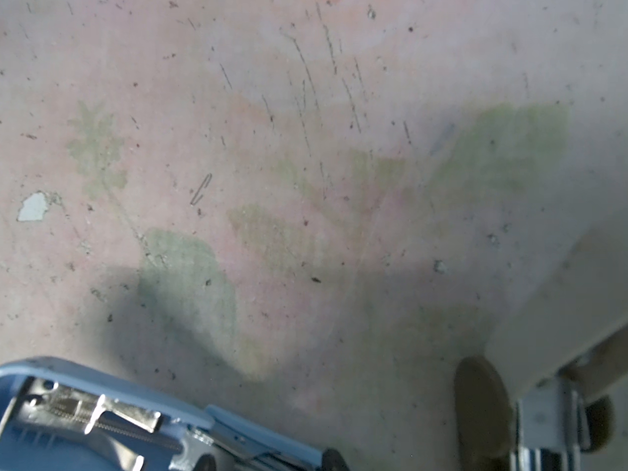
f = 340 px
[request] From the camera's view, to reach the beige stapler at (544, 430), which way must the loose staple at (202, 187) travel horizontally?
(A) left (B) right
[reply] B
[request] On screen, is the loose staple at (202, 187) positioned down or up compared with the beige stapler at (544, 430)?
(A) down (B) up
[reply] B
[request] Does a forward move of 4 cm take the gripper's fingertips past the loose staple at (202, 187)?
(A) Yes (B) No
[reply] B
